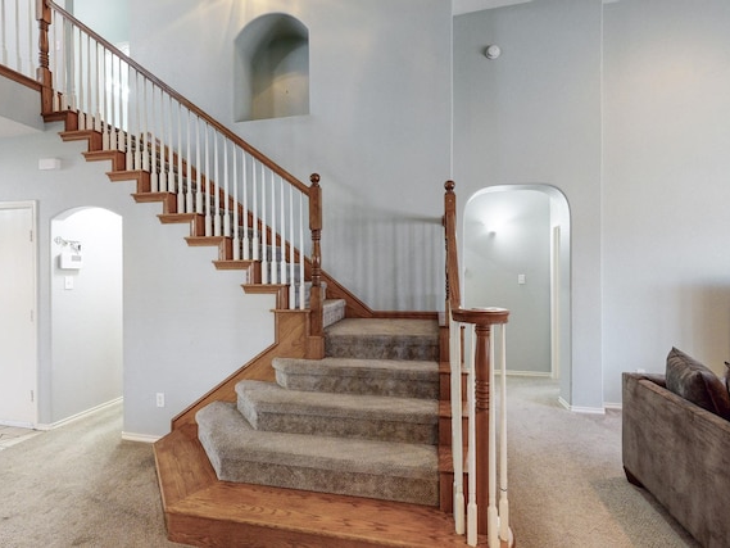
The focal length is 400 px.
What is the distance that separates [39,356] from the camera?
360cm

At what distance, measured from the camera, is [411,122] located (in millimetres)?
3747

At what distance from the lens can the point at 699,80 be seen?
3860mm

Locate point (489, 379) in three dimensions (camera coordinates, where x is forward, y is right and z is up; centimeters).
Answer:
(167, 52, -44)

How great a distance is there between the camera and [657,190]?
3.91 m

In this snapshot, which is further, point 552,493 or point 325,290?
point 325,290

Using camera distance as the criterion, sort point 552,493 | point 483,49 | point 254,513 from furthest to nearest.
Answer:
point 483,49
point 552,493
point 254,513

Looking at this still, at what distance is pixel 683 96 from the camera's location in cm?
388

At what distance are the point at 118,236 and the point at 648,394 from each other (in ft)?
16.3

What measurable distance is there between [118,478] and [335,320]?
188cm

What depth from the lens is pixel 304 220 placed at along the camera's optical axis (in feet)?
12.6

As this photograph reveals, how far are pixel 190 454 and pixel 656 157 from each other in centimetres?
484

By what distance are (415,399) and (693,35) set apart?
14.6ft

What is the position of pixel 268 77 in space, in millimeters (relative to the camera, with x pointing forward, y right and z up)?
(4401, -1070, 2182)

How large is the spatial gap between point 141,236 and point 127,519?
210 cm

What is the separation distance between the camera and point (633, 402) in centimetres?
248

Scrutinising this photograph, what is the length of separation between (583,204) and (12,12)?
6217 mm

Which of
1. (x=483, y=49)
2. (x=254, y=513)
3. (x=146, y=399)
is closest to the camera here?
(x=254, y=513)

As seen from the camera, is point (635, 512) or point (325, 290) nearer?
point (635, 512)

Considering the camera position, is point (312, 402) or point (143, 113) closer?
point (312, 402)

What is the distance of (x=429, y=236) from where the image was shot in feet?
12.3

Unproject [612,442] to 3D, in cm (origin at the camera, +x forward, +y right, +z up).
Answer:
(318, 198, -134)

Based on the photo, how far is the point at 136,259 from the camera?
132 inches
